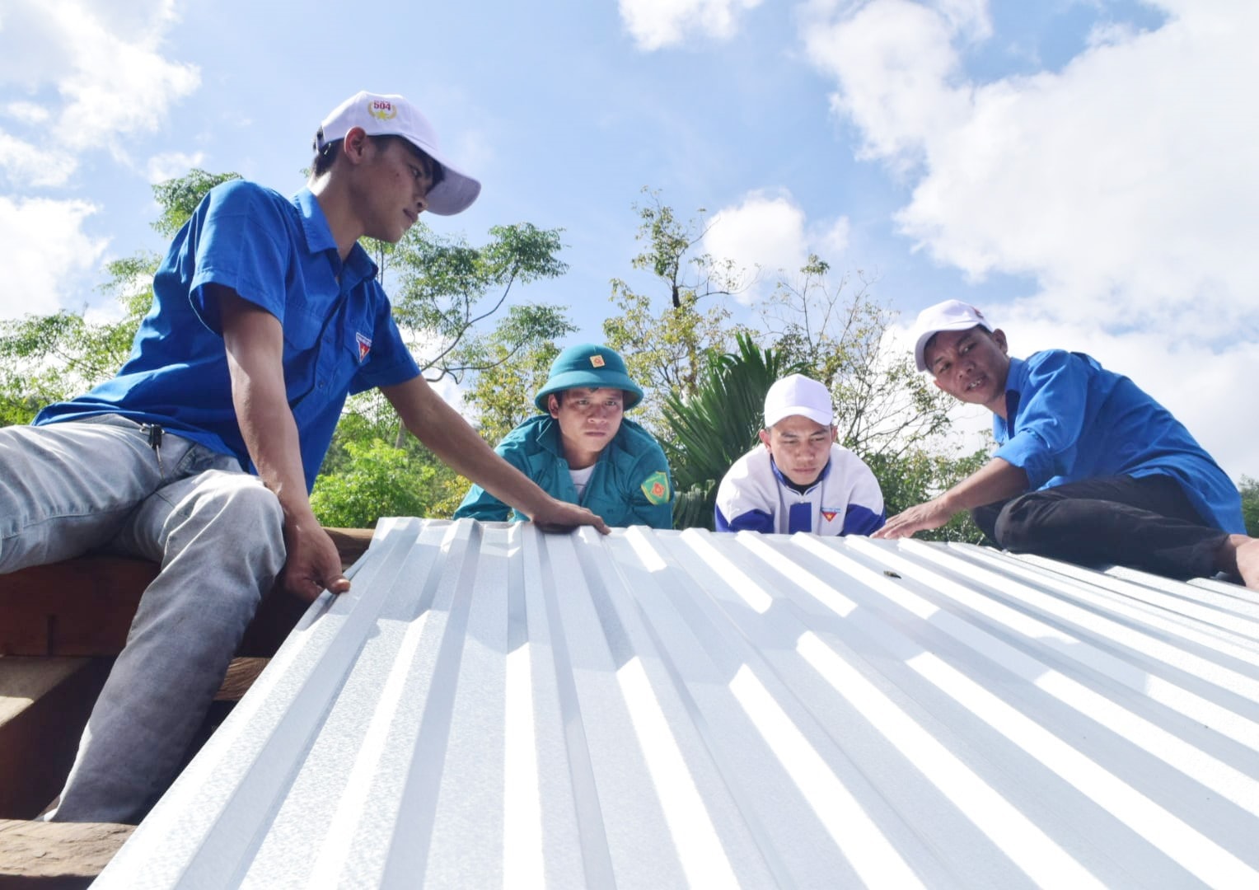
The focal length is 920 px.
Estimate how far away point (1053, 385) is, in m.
1.93
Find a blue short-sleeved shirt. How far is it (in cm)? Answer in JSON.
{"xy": [273, 282], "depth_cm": 131.2}
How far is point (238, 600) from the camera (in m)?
1.05
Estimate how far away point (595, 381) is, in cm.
230.2
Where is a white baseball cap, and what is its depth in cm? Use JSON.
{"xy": [410, 131], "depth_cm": 154.1}
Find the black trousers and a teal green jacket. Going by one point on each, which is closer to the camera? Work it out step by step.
Black trousers: pixel (1106, 526), depth: about 156.6 cm
Teal green jacket: pixel (608, 484), depth: about 226.4 cm
Compare the depths: 156.6 < 226.4
Closer to the camera: black trousers
